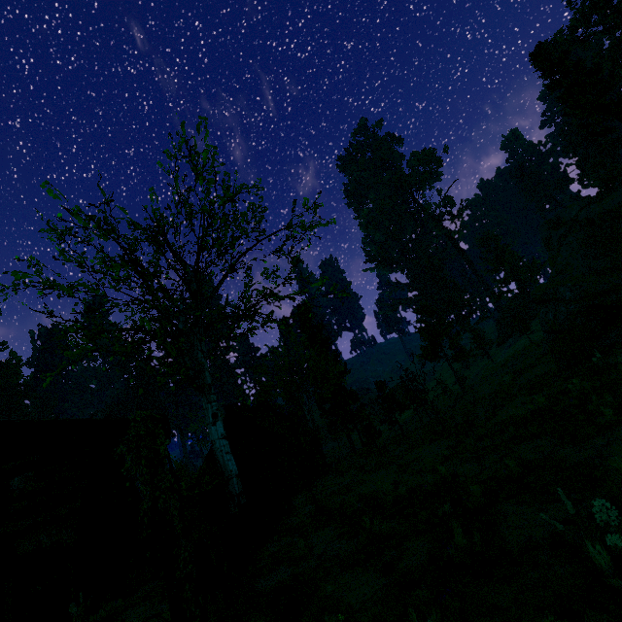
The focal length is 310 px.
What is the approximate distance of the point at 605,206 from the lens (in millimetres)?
25141

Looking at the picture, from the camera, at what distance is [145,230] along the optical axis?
14.5 meters

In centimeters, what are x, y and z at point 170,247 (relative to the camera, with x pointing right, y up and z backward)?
(-696, 316, -1542)

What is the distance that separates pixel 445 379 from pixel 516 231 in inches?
1728

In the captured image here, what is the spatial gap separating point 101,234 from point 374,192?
70.9 meters

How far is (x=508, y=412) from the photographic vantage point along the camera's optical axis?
582 inches

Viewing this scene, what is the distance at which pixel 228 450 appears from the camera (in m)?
11.9

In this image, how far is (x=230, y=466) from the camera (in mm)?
11547

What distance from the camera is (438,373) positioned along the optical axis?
71938mm

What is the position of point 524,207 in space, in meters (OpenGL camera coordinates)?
(47.54, 23.07, -69.31)

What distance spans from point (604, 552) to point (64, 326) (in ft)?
53.8

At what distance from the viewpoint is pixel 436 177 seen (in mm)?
63969

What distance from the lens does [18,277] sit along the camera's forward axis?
9.64 metres

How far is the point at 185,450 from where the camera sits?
65188 mm

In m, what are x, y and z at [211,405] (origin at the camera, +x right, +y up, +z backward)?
(-3.98, -3.78, -12.42)

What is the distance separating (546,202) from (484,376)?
5357 centimetres
